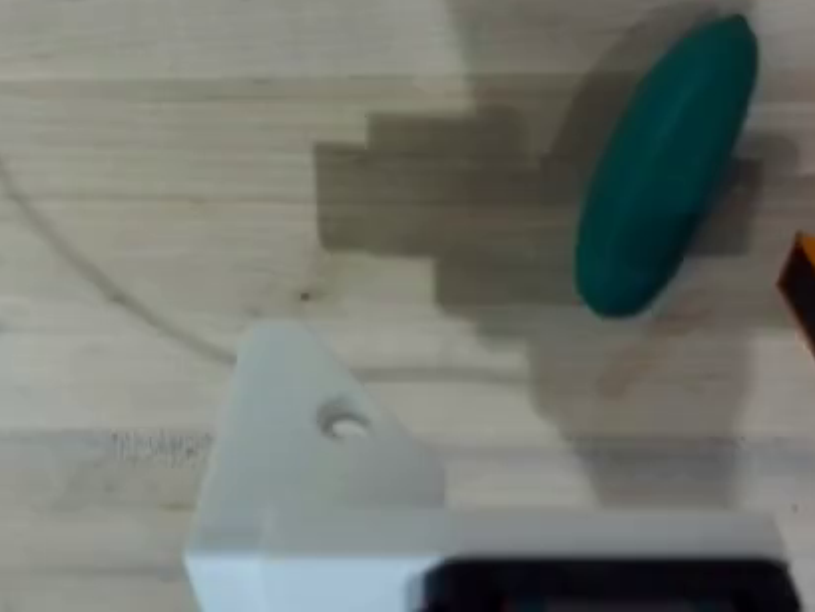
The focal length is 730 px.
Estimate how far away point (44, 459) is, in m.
0.279
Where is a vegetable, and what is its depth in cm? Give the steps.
Location: (668, 164)
Endpoints: (590, 309), (741, 15)
Span in the image = sqrt((741 - 590)**2 + (309 - 15)**2) = 331 px
Real span ~ 8.9 cm
Depth = focal length * real span / span in the image = 730 * 8.9 / 331 = 19.6 cm
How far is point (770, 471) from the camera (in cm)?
25.4
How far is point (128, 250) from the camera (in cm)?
23.9
